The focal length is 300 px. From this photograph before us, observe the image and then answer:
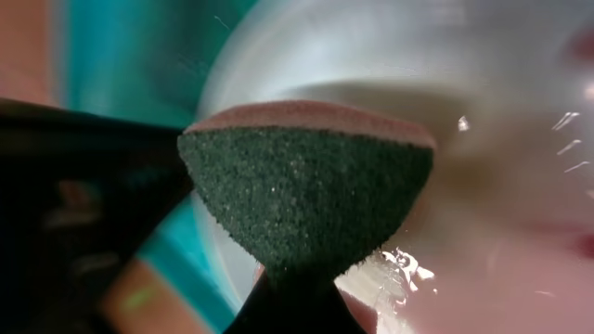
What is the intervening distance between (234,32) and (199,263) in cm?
14.2

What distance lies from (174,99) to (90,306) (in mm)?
100

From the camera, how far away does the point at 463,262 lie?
0.350 feet

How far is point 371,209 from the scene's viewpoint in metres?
0.068

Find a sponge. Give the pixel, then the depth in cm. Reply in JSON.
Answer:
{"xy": [307, 200], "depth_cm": 6.7}

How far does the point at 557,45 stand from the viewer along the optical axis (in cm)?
7.9

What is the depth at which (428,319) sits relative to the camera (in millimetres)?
120

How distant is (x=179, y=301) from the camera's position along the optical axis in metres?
0.221

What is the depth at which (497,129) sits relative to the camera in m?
0.091

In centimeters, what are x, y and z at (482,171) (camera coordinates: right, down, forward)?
(6.0, 0.2, 9.6)

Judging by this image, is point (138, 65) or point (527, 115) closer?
point (527, 115)

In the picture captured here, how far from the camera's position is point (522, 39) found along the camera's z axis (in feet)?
0.271

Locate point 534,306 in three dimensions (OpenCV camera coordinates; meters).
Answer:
(0.079, 0.047, 0.099)

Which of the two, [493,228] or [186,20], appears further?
[186,20]

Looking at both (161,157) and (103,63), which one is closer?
(161,157)

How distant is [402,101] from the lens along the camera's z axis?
3.95 inches

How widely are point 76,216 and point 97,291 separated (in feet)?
0.097

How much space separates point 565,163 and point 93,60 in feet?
0.775
